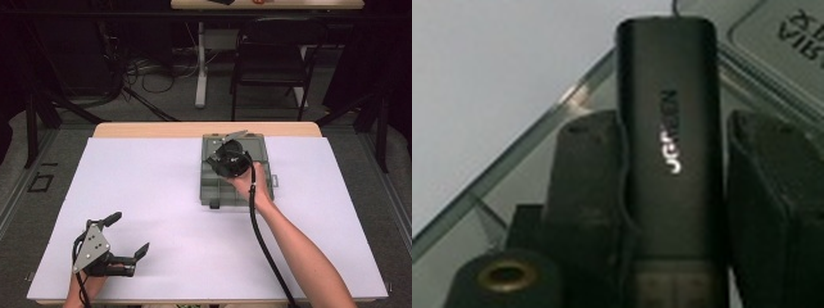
Let me check the distance from the black USB stick at (671,224) to the spot at (451,23). Give it in centimeters.
15.2 cm
What depth does the camera see the spot at (451,23) at in centimeters?
21.7 cm
Which one is more distant from the lens: the black USB stick at (671,224) or the spot at (564,58)?
the spot at (564,58)
In this picture, how far from the camera is the spot at (678,33) in centimeters?
9.7 cm
So how far away from us is the spot at (426,130) in this picture in centimeters?
20.1 cm
Say whether the spot at (784,303) sits closer to the lens than the spot at (514,158) does. Write 1 for yes and 0 for no.
1
Please report the distance between the lens and the spot at (772,227). Give it in centimeters.
7.6 cm
What's the straight distance from the spot at (564,58) over to the spot at (426,130) in centimeters?
4.7 cm
